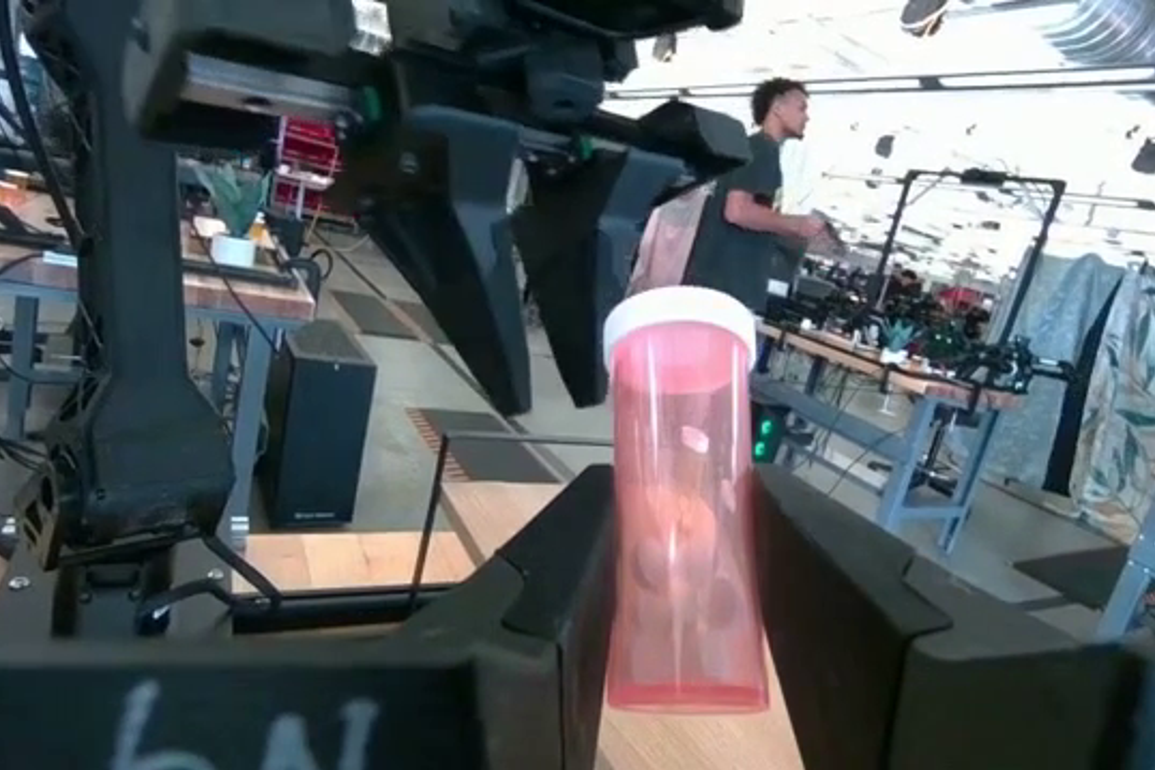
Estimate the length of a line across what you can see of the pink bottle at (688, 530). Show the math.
Actual size ≈ 5.9 cm
Edges: (688, 322), (688, 711)
Apparent size = 711 - 322 = 389 px
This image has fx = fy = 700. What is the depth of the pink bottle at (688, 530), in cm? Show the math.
Depth = focal length × actual size / apparent size = 700 × 5.9 / 389 = 10.6 cm
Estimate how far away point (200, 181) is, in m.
1.651
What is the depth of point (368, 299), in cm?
515.5
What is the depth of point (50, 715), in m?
0.034
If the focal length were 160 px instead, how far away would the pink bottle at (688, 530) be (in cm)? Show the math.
Depth = focal length × actual size / apparent size = 160 × 5.9 / 389 = 2.4 cm
